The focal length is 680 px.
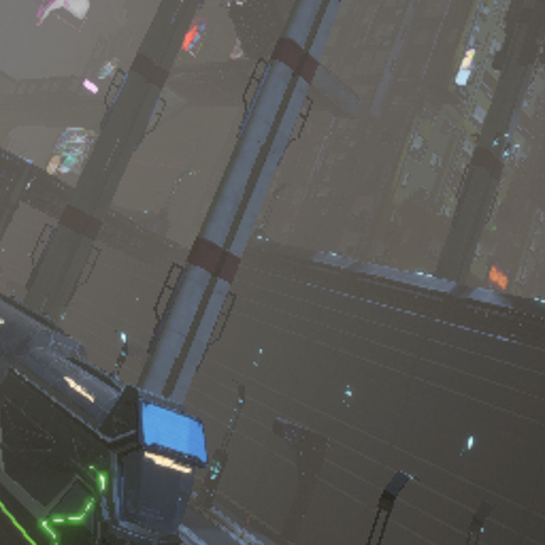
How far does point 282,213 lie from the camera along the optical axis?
58.7m

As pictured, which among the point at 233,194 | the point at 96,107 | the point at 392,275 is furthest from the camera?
the point at 96,107

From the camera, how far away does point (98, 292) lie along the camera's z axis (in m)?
51.9

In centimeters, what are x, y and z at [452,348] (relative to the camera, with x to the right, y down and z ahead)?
(760, 298, 3383)

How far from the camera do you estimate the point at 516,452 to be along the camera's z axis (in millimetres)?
31187

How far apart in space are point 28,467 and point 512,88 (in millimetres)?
32811

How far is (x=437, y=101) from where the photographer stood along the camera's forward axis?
183ft

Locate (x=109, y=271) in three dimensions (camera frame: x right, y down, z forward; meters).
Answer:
(-12.62, -0.20, 51.67)

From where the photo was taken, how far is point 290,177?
5867 cm

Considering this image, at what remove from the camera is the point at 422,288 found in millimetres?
36154

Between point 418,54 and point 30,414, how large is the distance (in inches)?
1781

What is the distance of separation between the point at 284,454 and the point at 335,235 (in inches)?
845

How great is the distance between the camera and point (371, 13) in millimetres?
60645

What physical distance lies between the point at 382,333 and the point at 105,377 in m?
17.9

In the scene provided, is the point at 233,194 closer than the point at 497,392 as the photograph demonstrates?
Yes

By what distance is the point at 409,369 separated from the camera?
1366 inches

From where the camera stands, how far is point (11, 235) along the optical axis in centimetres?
6378

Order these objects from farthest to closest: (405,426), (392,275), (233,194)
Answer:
(392,275), (405,426), (233,194)

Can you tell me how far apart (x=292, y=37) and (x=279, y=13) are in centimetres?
1811

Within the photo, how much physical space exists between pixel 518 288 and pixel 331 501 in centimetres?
3964

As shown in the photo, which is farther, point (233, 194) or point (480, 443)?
point (480, 443)

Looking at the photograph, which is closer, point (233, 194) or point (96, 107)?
point (233, 194)

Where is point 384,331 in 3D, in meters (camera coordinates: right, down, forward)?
(5.05, 2.49, 36.10)
